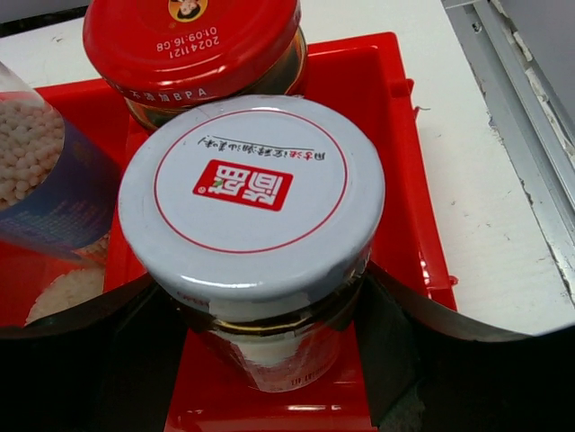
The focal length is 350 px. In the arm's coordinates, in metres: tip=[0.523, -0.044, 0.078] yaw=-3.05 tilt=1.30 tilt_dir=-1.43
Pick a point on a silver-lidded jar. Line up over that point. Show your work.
Silver-lidded jar: at (252, 193)
Going straight down, the gripper lands at: (272, 260)
Offset right in the picture ≈ 0.010 m, ignoring height (the point only appears left of the landing spot because of the viewpoint)
Offset up in the picture ≈ -0.006 m, ignoring height (the point only appears above the landing spot because of the viewpoint)
Picture right, in the arm's axes = (cos(yaw), sin(yaw)) = (cos(-3.05), sin(-3.05)) = (-0.996, -0.091)
Picture up, in the arm's axes = (-sin(yaw), cos(yaw)) = (0.091, -0.996)
Move = offset right × picture right + offset up × picture up = 0.010 × (-0.996, -0.091) + (-0.006) × (0.091, -0.996) = (-0.011, 0.005) m
Goal = tip + move = (0.523, -0.044) + (-0.011, 0.005) = (0.512, -0.039) m
Distance to move = √((-0.011)² + 0.005²) = 0.012 m
Lined up to begin with (within 0.02 m)? 0.012 < 0.02, so yes
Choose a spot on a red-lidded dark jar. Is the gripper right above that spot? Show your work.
Red-lidded dark jar: at (193, 40)
Going straight down, the gripper lands at: (272, 260)
Offset right in the picture ≈ -0.005 m
Offset up in the picture ≈ 0.036 m
Picture right, in the arm's axes = (cos(yaw), sin(yaw)) = (cos(-3.05), sin(-3.05)) = (-0.996, -0.091)
Picture up, in the arm's axes = (-sin(yaw), cos(yaw)) = (0.091, -0.996)
Move = offset right × picture right + offset up × picture up = -0.005 × (-0.996, -0.091) + 0.036 × (0.091, -0.996) = (0.008, -0.035) m
Goal = tip + move = (0.523, -0.044) + (0.008, -0.035) = (0.531, -0.079) m
Distance to move = √(0.008² + (-0.035)²) = 0.036 m
Lined up (within 0.02 m)? 0.036 ≥ 0.02, so no
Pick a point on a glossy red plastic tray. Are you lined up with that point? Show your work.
Glossy red plastic tray: at (409, 180)
Going straight down, the gripper lands at: (272, 260)
Offset right in the picture ≈ 0.056 m
Offset up in the picture ≈ 0.024 m
Picture right, in the arm's axes = (cos(yaw), sin(yaw)) = (cos(-3.05), sin(-3.05)) = (-0.996, -0.091)
Picture up, in the arm's axes = (-sin(yaw), cos(yaw)) = (0.091, -0.996)
Move = offset right × picture right + offset up × picture up = 0.056 × (-0.996, -0.091) + 0.024 × (0.091, -0.996) = (-0.054, -0.029) m
Goal = tip + move = (0.523, -0.044) + (-0.054, -0.029) = (0.469, -0.073) m
Distance to move = √((-0.054)² + (-0.029)²) = 0.061 m
Lined up (within 0.02 m)? 0.061 ≥ 0.02, so no
